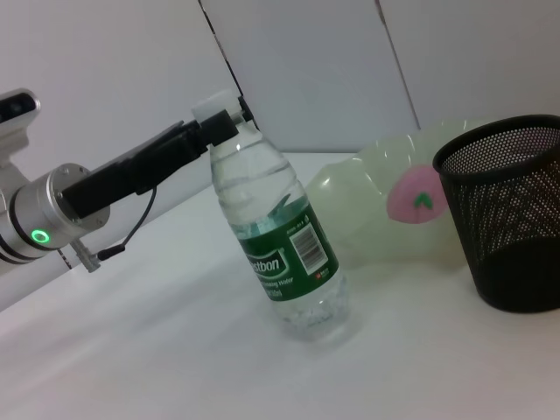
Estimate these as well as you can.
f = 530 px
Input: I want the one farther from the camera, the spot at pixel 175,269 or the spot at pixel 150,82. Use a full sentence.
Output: In this photo, of the spot at pixel 175,269 and the spot at pixel 150,82, the more distant one is the spot at pixel 150,82.
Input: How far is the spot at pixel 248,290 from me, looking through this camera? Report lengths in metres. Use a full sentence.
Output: Measured from the camera, the spot at pixel 248,290 is 0.532 m away.
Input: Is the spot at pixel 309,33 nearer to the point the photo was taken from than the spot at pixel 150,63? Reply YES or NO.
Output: YES
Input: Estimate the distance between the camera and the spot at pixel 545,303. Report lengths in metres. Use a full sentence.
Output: The distance from the camera to the spot at pixel 545,303 is 0.335 m.
